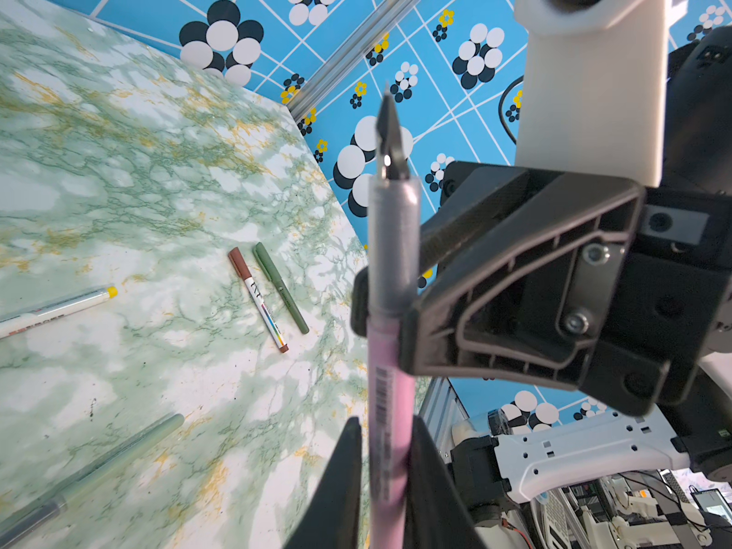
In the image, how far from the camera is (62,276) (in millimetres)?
257

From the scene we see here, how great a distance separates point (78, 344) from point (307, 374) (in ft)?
0.772

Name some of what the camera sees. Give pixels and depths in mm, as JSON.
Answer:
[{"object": "pink pen", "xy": [391, 380], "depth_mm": 71}, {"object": "brown-ended pen", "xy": [263, 307], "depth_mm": 400}]

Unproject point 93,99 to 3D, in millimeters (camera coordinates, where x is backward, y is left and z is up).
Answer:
(-344, 302, 182)

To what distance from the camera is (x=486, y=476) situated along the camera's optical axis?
41.0 cm

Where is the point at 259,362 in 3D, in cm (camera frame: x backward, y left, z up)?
(-36.8, 12.2, -9.5)

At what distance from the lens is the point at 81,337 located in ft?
0.821

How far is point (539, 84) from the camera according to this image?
107 mm

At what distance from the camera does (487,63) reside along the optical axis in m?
0.630

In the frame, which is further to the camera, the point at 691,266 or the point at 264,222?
the point at 264,222

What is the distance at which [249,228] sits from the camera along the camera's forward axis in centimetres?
45.6

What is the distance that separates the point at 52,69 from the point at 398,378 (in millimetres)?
472

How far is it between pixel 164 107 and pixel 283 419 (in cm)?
41.8

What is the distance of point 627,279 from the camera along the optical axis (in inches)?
3.61

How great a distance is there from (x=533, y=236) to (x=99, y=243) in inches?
14.00

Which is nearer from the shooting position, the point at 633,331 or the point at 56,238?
the point at 633,331

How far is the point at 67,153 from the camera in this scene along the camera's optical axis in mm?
300

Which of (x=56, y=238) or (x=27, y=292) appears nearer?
(x=27, y=292)
